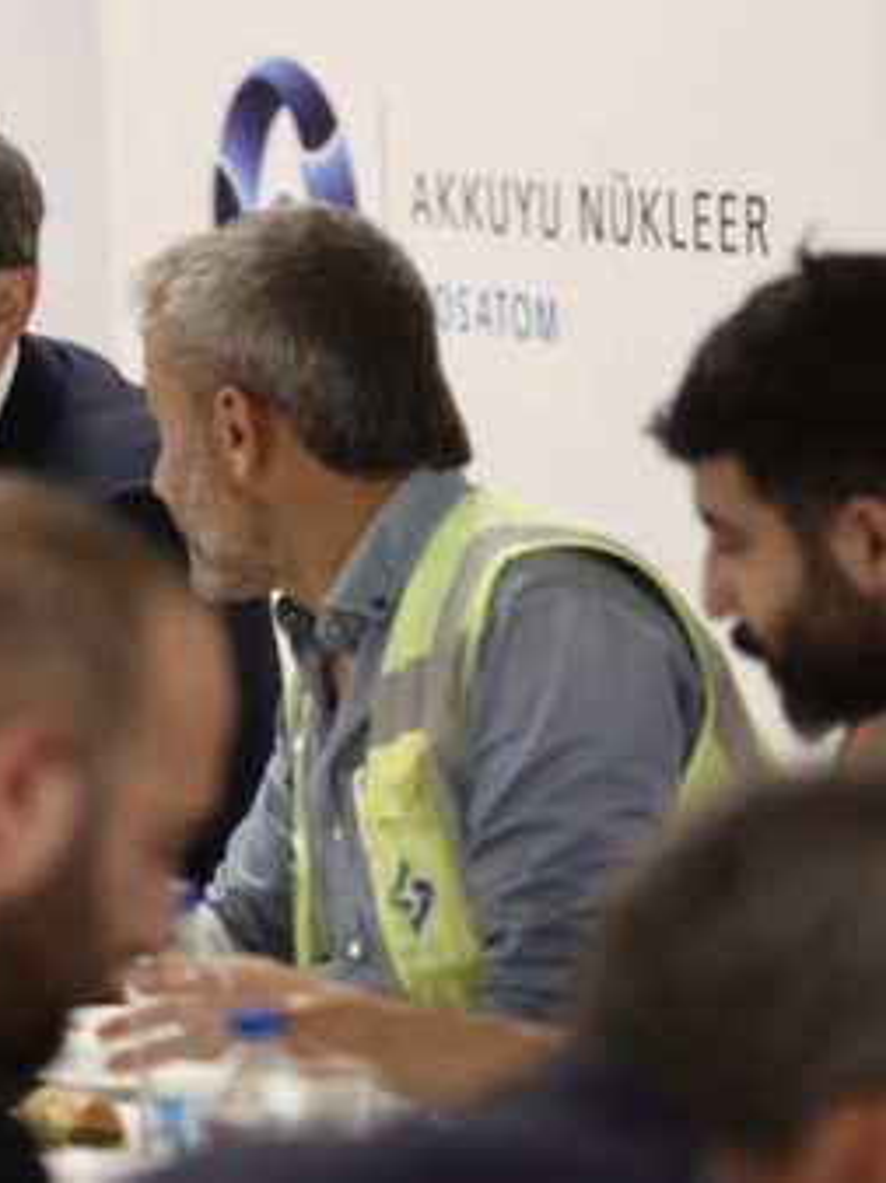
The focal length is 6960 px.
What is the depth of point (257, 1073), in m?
5.171
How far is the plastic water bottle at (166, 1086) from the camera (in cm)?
549.3
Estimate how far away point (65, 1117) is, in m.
5.300
